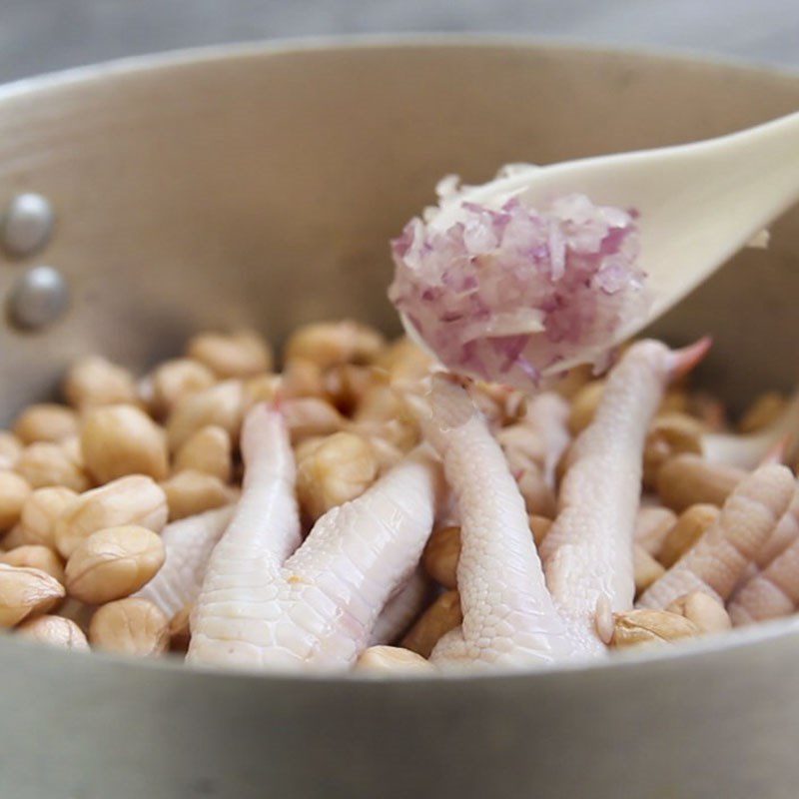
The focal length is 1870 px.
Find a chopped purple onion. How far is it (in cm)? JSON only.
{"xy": [520, 285], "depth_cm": 28.1}
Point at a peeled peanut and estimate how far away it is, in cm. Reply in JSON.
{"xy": [111, 510], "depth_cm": 28.2}
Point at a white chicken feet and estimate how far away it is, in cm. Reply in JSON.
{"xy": [573, 536], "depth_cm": 27.6}
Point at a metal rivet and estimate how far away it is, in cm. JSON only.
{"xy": [38, 298], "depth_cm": 34.1}
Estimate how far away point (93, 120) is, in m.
0.338
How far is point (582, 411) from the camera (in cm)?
33.2
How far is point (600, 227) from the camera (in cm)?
28.6
